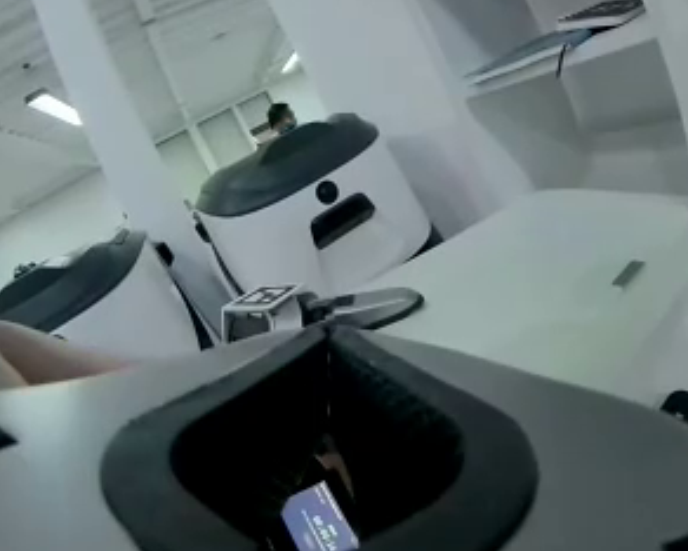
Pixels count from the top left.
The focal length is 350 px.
the point at x=232, y=12 vs the point at x=526, y=189, which is further away the point at x=232, y=12
dist the point at x=173, y=293 to the point at x=439, y=102? 34.3 in
Could you estimate how much farther the point at x=399, y=114 is from the camera than the point at x=606, y=50? 30.9 in
For this image, determine the depth of the point at x=439, y=102. 32.8 in
The point at x=392, y=38: less than 18 in from camera? nope
How far is the point at x=173, y=293 from where the picture was taken? 36.2 in
